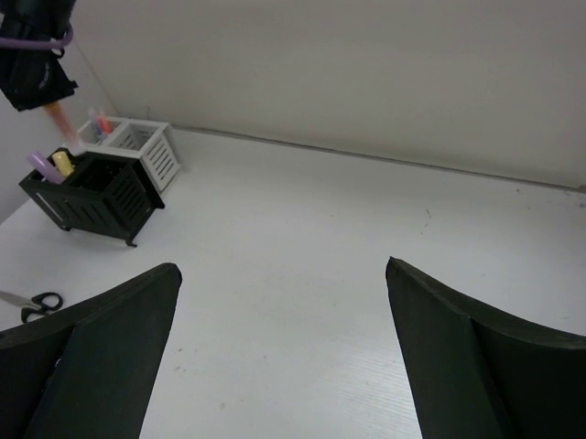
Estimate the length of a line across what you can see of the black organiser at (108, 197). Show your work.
Physical size ≈ 14.8 cm
Edges: (83, 229), (102, 154)
Apparent size = √((102 − 83)² + (229 − 154)²) = 77 px
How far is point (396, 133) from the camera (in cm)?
72.2
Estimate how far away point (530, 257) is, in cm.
57.2
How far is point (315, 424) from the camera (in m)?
0.453
